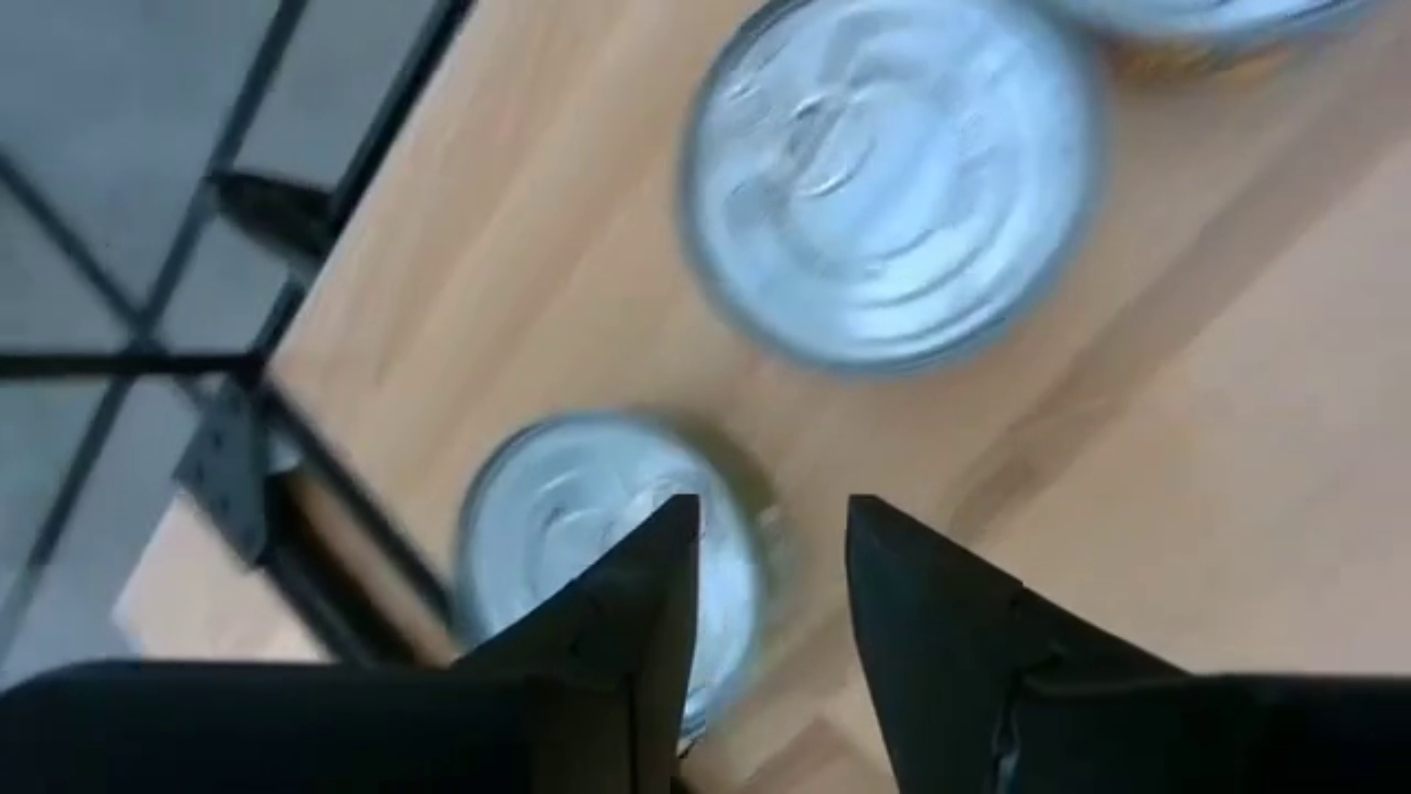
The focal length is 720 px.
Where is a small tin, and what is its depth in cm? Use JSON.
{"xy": [894, 151], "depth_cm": 14.4}
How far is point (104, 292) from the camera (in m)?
1.649
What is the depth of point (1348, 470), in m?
0.181
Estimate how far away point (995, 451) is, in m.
0.211
